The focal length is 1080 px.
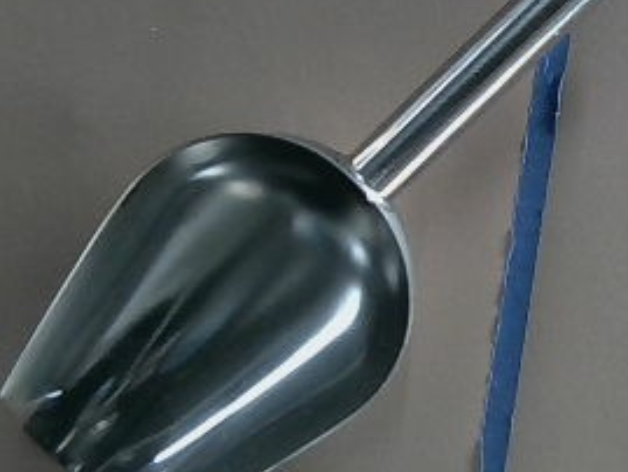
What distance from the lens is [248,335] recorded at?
34.5 centimetres

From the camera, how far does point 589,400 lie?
14.16 inches

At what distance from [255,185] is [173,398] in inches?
2.88

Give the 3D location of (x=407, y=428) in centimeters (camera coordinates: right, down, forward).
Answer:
(3.2, 6.6, 36.9)

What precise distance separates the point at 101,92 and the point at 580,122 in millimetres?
161

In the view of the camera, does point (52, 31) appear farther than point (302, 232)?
Yes

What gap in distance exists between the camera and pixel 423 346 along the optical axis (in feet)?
1.201

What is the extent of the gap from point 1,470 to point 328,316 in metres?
0.130

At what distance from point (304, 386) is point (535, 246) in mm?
90

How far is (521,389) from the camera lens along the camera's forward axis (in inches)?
14.28

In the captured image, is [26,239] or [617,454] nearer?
[617,454]

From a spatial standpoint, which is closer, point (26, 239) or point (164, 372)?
point (164, 372)

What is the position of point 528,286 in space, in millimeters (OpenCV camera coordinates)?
(72, 17, 360)

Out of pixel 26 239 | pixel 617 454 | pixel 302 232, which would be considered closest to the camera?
pixel 302 232

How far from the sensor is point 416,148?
1.046 feet

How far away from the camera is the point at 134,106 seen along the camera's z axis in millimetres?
375

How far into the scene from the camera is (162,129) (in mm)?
374

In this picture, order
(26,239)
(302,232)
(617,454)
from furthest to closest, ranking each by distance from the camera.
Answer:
(26,239), (617,454), (302,232)

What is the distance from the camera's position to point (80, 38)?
0.376 m

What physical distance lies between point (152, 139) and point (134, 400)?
8.7 cm

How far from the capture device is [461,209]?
1.186ft

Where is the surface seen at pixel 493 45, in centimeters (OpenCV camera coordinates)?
(5.2, -5.5, 30.7)

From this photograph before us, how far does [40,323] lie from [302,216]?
90 millimetres
